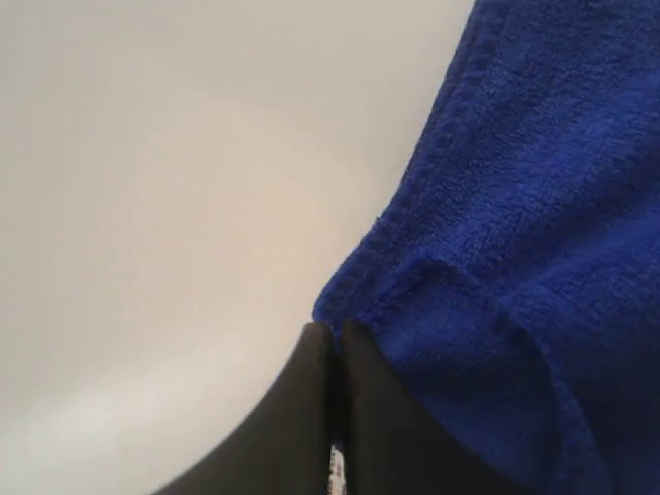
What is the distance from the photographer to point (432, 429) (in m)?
0.074

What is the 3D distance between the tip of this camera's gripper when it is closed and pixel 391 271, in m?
0.040

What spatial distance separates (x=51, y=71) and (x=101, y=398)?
150 millimetres

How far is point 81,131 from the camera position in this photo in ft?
0.745

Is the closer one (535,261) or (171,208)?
(535,261)

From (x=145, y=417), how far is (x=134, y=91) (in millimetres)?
138

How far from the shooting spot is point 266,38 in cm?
18.4

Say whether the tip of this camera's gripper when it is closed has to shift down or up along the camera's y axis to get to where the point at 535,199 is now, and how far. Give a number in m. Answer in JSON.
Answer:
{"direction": "up", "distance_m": 0.039}

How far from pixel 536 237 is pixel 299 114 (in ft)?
0.293

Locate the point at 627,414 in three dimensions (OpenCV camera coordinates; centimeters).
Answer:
(7.6, 4.8, 13.0)

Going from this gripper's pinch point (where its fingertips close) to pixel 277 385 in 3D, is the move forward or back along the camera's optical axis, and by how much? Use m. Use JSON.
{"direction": "back", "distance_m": 0.032}

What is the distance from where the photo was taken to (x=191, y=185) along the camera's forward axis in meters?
0.202

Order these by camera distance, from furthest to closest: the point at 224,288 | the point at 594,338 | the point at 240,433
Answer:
the point at 224,288 → the point at 594,338 → the point at 240,433

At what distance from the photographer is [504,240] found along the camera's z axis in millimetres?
138

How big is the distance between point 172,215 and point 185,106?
0.143ft

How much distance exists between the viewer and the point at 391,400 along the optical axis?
0.270ft

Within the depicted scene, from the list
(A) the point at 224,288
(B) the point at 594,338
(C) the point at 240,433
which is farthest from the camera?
(A) the point at 224,288

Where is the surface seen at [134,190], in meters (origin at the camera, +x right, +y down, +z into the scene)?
(-0.082, -0.015, 0.215)

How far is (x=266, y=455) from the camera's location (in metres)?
0.068

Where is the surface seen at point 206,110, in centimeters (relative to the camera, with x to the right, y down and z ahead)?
(-4.7, -4.4, 19.7)

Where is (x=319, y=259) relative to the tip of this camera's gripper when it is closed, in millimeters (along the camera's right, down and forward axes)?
(-5, -20, 58)

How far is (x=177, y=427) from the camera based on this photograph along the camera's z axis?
211mm

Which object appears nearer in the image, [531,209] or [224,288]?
[531,209]

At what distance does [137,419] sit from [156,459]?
0.061ft

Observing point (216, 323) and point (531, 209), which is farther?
point (216, 323)

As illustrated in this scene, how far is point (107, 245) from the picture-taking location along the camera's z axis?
224mm

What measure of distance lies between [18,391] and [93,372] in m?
0.058
